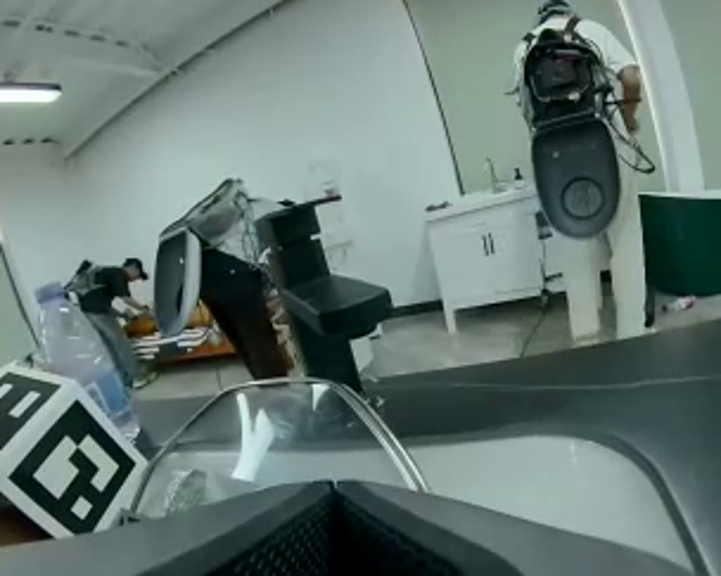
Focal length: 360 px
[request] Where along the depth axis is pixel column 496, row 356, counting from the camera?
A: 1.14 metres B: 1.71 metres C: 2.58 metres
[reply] B
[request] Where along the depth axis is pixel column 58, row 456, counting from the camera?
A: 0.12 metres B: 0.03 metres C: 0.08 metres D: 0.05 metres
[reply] A
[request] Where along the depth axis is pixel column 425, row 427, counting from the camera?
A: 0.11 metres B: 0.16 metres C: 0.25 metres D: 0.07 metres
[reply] C
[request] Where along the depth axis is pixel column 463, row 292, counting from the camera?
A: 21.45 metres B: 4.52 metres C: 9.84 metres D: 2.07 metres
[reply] D
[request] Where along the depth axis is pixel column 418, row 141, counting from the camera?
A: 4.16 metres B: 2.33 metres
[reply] B
